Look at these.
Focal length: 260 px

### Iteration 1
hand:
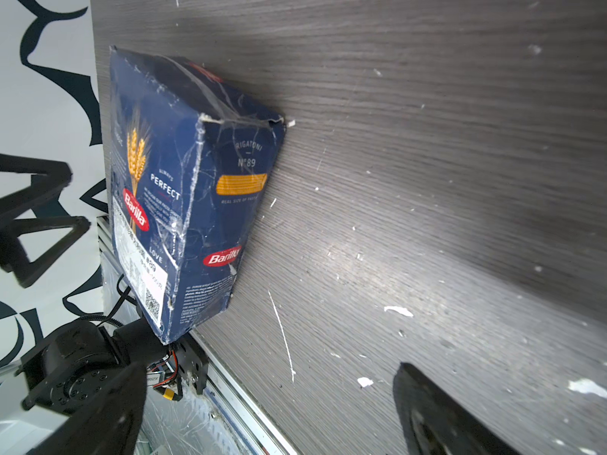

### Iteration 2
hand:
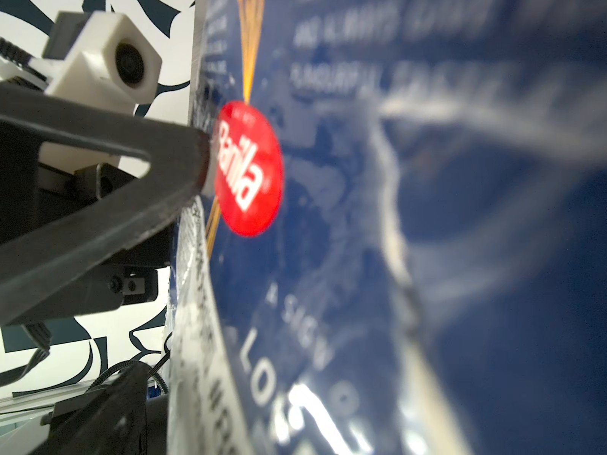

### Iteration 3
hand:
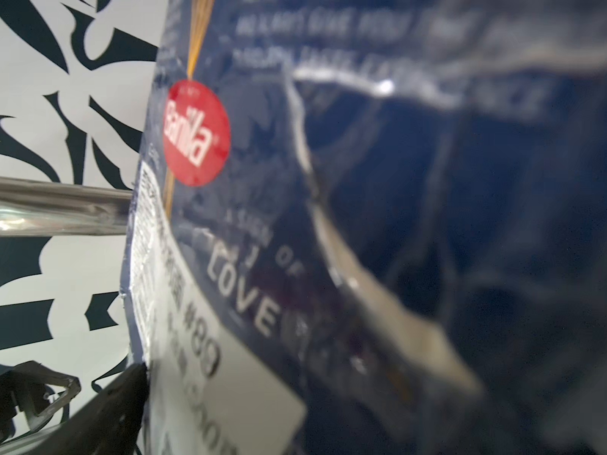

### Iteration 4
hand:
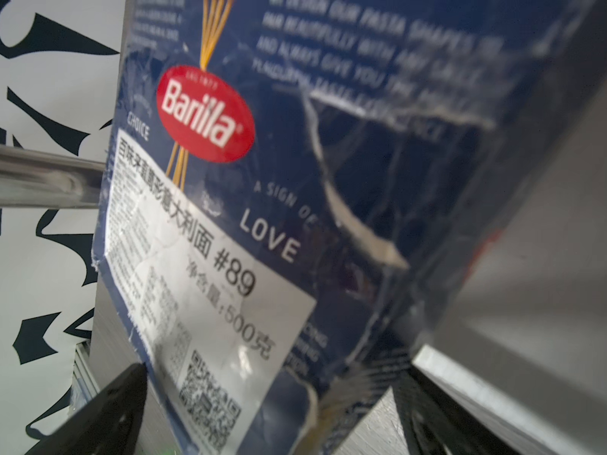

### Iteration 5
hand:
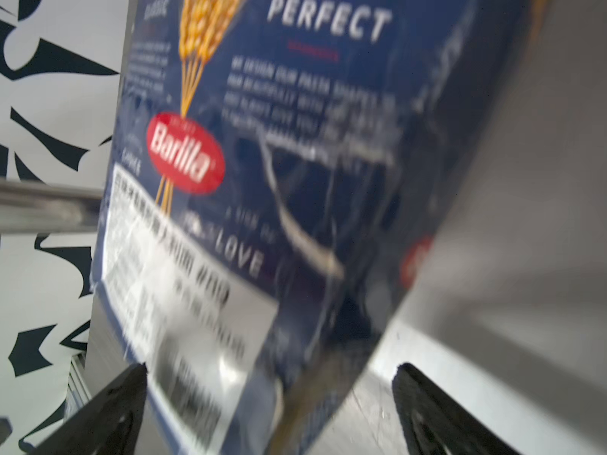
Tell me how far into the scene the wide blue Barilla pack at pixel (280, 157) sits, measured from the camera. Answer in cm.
About 5.9 centimetres.
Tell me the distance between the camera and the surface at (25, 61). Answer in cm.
About 33.2 centimetres.
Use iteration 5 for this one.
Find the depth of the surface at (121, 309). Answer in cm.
About 11.2 centimetres.
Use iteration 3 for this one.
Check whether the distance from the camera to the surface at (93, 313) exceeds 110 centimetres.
No.
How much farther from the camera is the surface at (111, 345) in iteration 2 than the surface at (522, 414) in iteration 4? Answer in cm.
38.5 centimetres.
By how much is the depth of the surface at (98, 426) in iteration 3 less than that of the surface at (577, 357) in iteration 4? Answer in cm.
7.4 centimetres.
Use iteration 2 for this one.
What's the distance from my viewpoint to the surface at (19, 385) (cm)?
About 45.1 centimetres.
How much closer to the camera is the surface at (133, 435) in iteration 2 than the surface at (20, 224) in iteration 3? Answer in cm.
2.9 centimetres.
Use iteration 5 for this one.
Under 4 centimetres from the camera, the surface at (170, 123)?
No.
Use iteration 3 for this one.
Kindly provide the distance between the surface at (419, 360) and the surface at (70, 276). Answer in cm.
About 65.6 centimetres.
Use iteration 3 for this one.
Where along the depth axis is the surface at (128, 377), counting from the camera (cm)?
About 7.8 centimetres.
